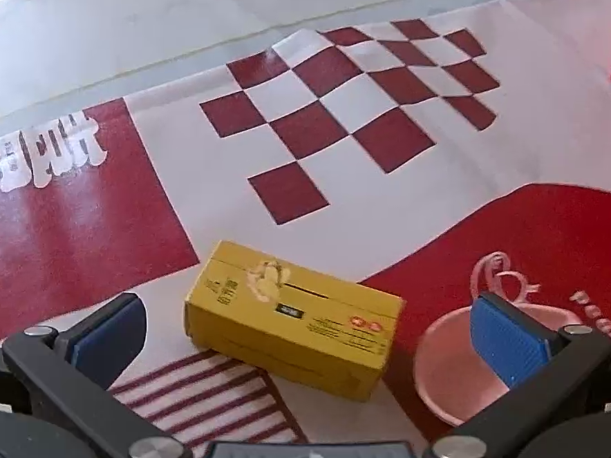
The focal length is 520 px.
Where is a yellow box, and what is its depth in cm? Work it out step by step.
Position in the image: (316, 329)
Edge pixels: (192, 288), (389, 353)
Size in pixels = √((389 - 192)² + (353 - 288)²) = 207 px
Actual size ≈ 7.0 cm
Depth = focal length · actual size / size in pixels = 520 · 7.0 / 207 = 17.6 cm
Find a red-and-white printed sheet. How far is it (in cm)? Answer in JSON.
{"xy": [385, 155], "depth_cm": 26.2}
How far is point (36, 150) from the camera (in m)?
0.256
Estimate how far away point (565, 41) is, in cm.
38.1
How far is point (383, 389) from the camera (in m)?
0.181
